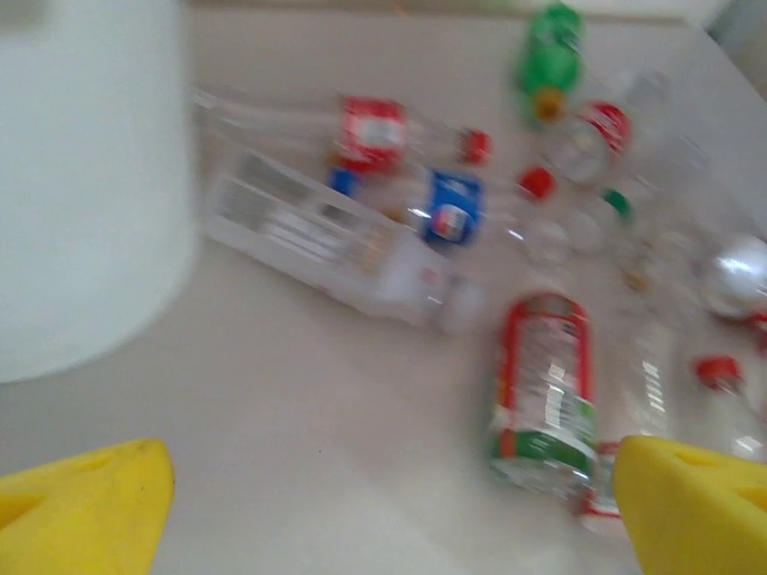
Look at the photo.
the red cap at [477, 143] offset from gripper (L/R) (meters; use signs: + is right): 0.076
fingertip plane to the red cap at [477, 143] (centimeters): 34.8
